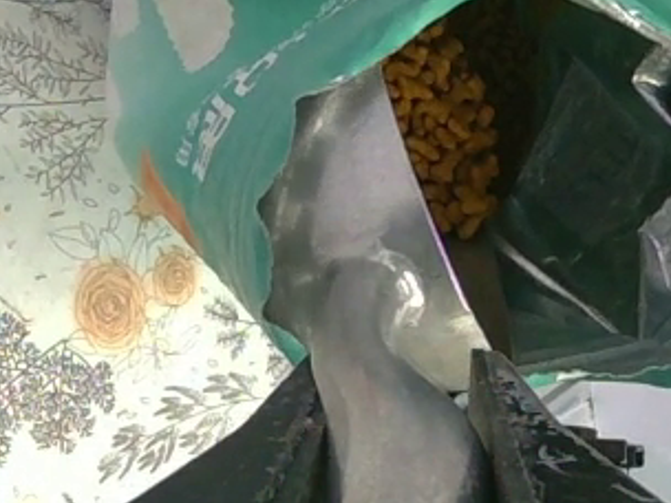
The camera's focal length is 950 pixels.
* **3D dist the spot at (x=232, y=245) to the spot at (x=294, y=27) (centimetres):** 4.4
* **farther of the spot at (x=45, y=113) and the spot at (x=393, y=250):** spot at (x=45, y=113)
* **dist the spot at (x=257, y=234) to the spot at (x=151, y=232) (centimetres):** 30.7
* **depth to the spot at (x=151, y=232) (centimetres):** 45.9
